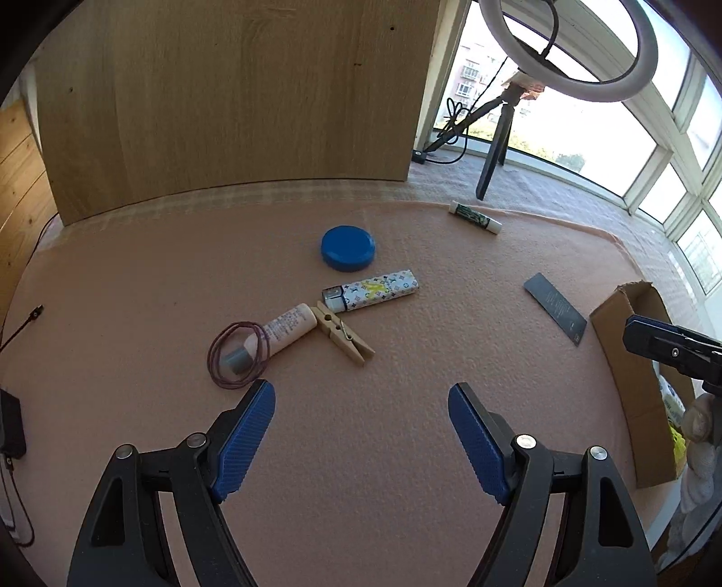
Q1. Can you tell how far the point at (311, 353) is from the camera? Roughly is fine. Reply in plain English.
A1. The point at (311, 353) lies at roughly 8 in from the camera.

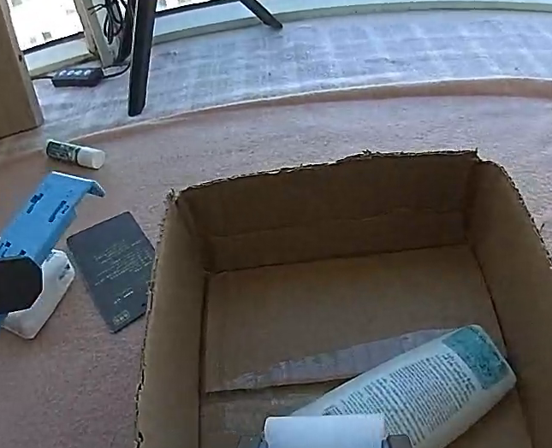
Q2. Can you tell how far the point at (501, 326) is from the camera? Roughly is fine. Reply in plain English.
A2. The point at (501, 326) lies at roughly 10 in from the camera.

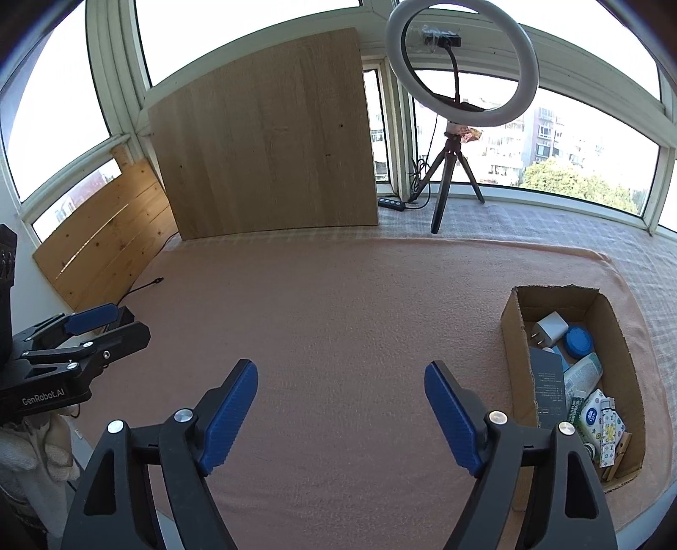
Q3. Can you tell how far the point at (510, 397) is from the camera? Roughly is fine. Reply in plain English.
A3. The point at (510, 397) lies at roughly 9 in from the camera.

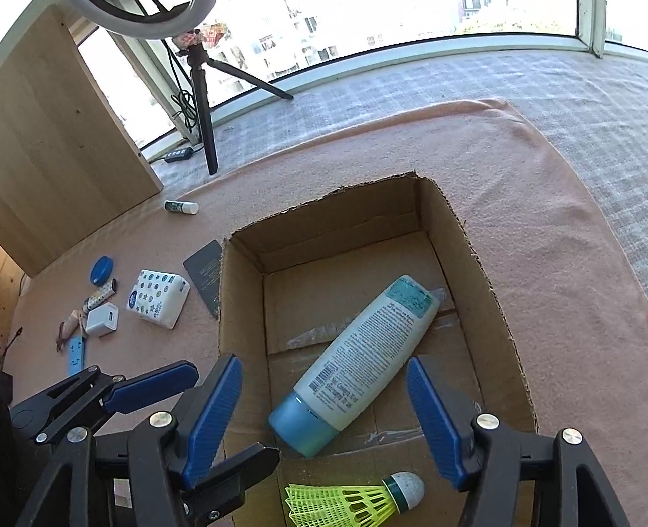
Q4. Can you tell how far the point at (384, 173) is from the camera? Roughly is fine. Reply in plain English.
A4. The point at (384, 173) lies at roughly 12 in from the camera.

